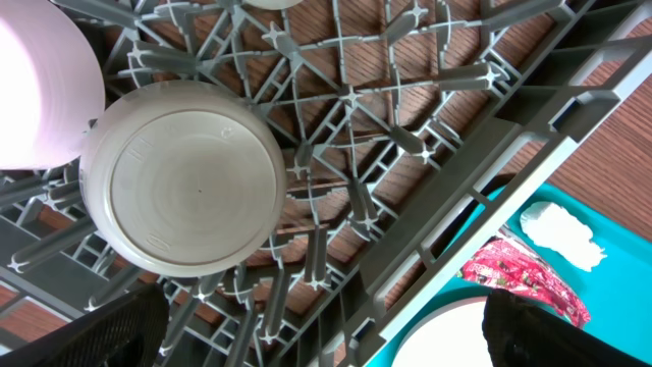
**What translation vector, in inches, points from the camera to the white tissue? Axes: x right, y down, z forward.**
7.5, 1.6, 10.7

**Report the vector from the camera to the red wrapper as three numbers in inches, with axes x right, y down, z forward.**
6.3, 2.9, 11.6

